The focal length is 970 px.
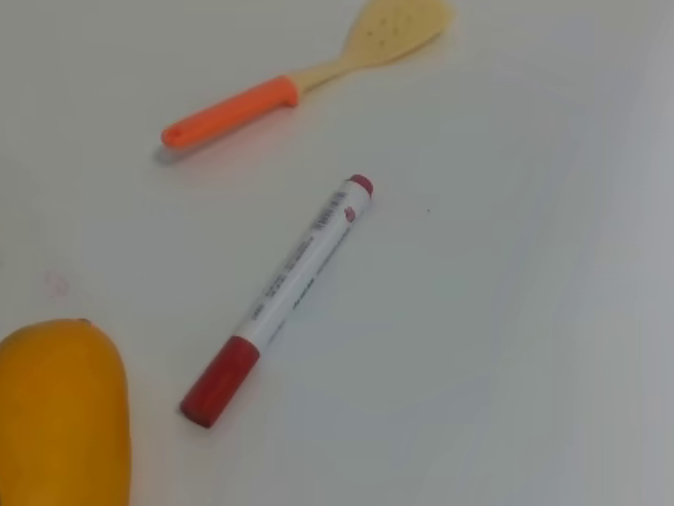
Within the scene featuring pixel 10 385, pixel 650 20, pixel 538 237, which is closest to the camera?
pixel 10 385

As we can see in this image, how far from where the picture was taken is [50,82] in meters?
0.535

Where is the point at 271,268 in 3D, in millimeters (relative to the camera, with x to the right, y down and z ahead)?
(-30, 7, 450)

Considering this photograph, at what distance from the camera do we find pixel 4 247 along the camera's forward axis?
462 mm

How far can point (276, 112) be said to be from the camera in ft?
1.703

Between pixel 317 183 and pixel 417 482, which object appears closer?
pixel 417 482

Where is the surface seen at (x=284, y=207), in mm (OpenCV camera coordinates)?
(-25, -22, 474)

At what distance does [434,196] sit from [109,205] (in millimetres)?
157

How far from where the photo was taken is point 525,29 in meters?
0.561

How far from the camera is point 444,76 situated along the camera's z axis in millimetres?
536

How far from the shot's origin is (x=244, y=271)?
0.449m

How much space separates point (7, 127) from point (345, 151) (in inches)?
6.79

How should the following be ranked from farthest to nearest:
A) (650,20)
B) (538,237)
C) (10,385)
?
(650,20), (538,237), (10,385)

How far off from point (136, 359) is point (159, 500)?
6.8 cm

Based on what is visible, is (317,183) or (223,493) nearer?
(223,493)

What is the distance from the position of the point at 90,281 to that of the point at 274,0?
0.728ft

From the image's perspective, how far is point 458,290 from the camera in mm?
438

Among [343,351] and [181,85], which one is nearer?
[343,351]

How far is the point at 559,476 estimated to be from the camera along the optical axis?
37.7 cm

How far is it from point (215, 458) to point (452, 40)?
0.286 meters

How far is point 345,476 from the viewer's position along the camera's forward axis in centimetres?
37.9

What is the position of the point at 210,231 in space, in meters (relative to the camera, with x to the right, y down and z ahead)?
(-0.060, -0.010, 0.465)

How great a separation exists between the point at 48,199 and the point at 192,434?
154 millimetres
